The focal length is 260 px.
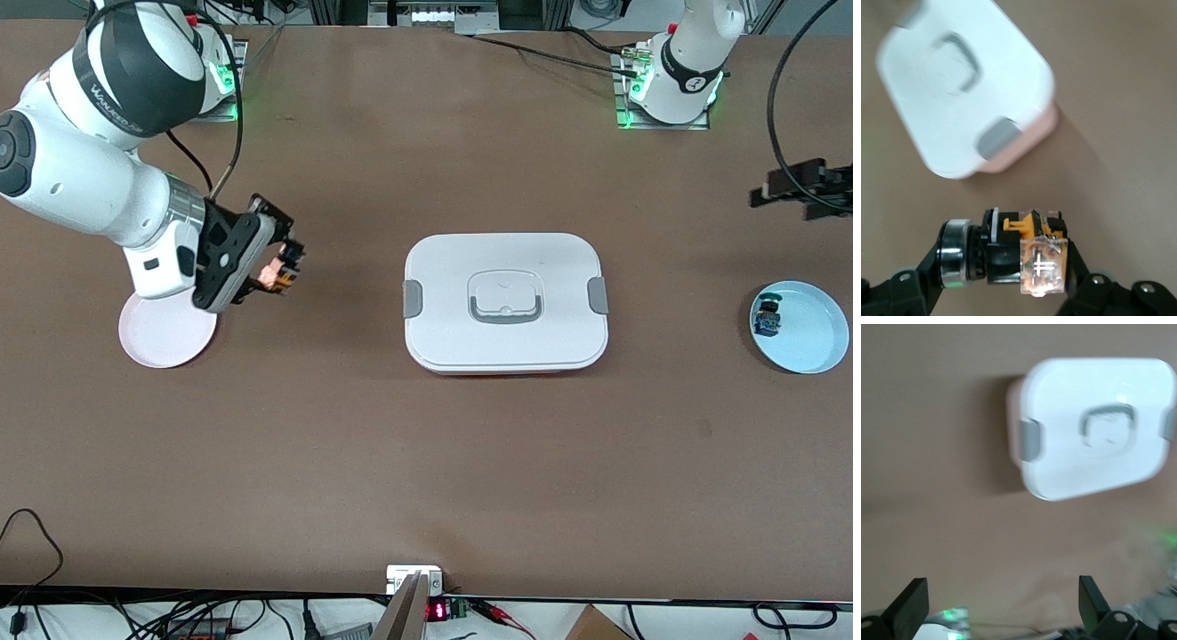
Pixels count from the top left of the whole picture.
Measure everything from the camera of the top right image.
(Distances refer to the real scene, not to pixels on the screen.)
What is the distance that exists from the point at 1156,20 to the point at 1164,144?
0.233m

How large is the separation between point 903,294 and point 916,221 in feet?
1.693

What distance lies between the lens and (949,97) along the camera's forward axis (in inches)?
16.08

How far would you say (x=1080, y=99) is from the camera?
1.585ft

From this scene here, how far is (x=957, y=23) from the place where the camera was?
0.430 meters

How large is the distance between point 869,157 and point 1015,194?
0.429 meters

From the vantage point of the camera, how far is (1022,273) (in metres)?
0.126

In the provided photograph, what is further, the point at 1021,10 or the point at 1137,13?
the point at 1021,10

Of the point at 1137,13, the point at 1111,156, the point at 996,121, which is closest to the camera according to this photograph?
the point at 996,121

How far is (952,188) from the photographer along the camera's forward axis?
55.7cm

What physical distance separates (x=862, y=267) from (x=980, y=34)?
0.595 m

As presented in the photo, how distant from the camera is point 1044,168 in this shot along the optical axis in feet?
1.592

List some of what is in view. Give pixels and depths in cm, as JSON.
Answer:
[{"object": "box", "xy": [961, 85], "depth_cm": 40.2}, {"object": "switch", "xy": [1018, 251], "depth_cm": 12.3}]

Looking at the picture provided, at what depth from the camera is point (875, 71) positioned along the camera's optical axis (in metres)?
0.726

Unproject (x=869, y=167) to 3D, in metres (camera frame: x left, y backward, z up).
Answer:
(0.388, -0.665, -0.025)

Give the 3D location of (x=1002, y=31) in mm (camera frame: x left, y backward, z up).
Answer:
(26, -392, 195)

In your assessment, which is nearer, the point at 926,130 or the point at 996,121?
the point at 996,121

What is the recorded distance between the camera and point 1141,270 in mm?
394
